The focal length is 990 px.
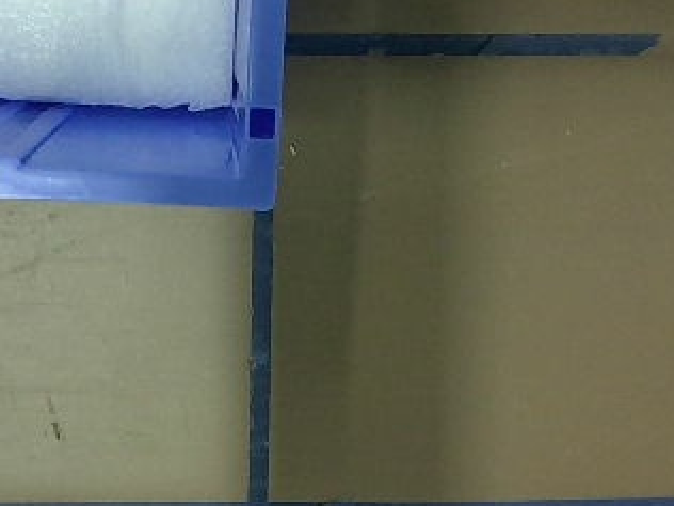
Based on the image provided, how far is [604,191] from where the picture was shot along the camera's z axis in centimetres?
49.5

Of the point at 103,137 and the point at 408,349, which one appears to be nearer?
the point at 103,137

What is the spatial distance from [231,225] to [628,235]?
0.194 m

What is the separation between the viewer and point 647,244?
19.92 inches

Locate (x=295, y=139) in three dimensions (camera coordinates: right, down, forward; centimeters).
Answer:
(-2.0, -5.4, 46.8)

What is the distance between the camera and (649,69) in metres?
0.482

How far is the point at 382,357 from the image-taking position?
1.654 feet

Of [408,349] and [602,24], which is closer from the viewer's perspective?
[602,24]

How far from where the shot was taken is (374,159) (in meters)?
0.476

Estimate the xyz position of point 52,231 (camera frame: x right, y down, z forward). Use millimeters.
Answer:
(-136, -10, 464)

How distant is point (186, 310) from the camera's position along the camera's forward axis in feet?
1.588

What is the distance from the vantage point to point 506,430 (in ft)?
1.717

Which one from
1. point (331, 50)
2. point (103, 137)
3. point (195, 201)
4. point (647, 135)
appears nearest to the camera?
point (195, 201)

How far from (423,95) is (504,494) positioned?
0.699ft

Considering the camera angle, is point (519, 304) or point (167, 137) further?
point (519, 304)

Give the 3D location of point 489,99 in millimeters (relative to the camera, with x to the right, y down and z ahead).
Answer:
(72, -73, 475)

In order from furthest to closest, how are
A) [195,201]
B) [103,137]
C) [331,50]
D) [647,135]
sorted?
1. [647,135]
2. [331,50]
3. [103,137]
4. [195,201]

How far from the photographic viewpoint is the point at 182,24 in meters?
0.413

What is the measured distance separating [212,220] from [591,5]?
204 millimetres

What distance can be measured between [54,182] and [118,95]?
102 mm

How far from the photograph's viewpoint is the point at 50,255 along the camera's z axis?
46.7 centimetres

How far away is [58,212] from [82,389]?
0.299 feet

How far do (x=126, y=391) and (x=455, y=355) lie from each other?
0.542 ft
